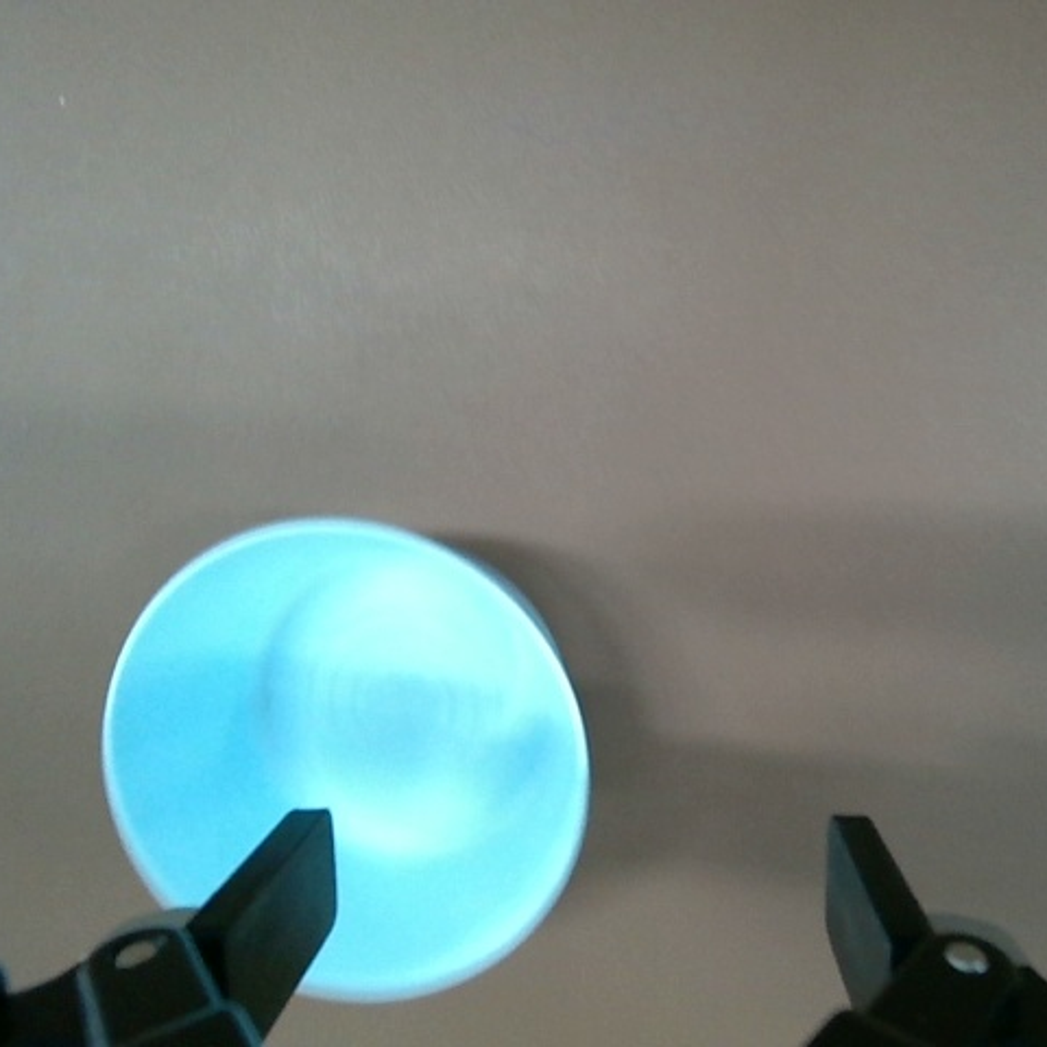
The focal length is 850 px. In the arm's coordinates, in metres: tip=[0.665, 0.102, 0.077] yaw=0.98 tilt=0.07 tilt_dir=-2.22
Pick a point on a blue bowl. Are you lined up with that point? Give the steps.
Blue bowl: at (341, 666)
Spot straight below the gripper: (622, 709)
Error right in the image ≈ -0.078 m
Error up in the image ≈ 0.014 m
Image right, in the arm's axes = (cos(yaw), sin(yaw)) = (cos(0.98), sin(0.98)) = (0.557, 0.830)
Image up, in the arm's axes = (-sin(yaw), cos(yaw)) = (-0.830, 0.557)
Move = error right × image right + error up × image up = -0.078 × (0.557, 0.830) + 0.014 × (-0.830, 0.557) = (-0.055, -0.057) m
Goal = tip + move = (0.665, 0.102) + (-0.055, -0.057) = (0.610, 0.045) m
Length of the move = √((-0.055)² + (-0.057)²) = 0.079 m
Lined up (within 0.02 m)? 0.079 ≥ 0.02, so no
